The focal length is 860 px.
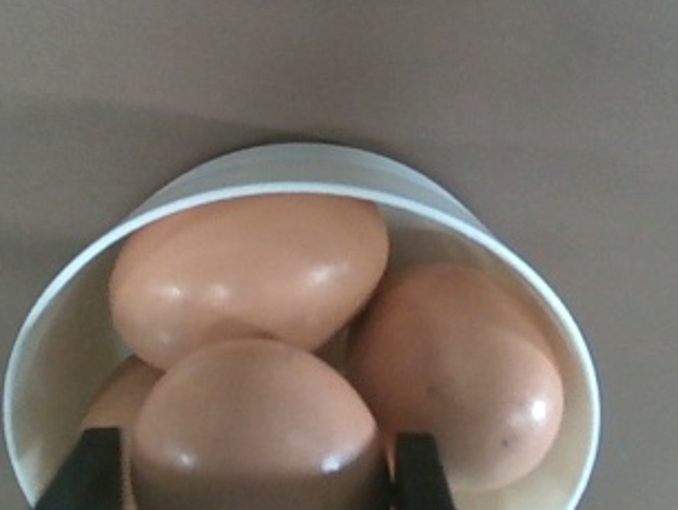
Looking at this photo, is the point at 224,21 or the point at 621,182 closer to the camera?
the point at 224,21

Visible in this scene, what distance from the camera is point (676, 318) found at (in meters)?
0.22

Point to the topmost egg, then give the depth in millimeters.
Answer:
(260,464), 138 millimeters

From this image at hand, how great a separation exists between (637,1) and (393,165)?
0.06 m

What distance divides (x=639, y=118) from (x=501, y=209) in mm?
36

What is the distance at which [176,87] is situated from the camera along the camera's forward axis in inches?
7.18

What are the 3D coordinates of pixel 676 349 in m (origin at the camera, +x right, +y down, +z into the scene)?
(0.085, 0.023, 0.221)

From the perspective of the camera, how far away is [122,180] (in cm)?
19.3

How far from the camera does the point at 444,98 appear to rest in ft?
0.61

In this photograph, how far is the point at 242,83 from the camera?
0.18 meters

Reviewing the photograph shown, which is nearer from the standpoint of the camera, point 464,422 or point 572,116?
point 464,422

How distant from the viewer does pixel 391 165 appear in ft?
0.60

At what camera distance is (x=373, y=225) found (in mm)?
171

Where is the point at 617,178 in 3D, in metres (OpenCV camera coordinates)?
(0.064, -0.018, 0.197)

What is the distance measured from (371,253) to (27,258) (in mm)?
87

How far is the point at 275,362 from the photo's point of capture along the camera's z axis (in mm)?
147

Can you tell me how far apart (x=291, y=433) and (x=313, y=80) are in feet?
0.26

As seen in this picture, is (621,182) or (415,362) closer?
(415,362)
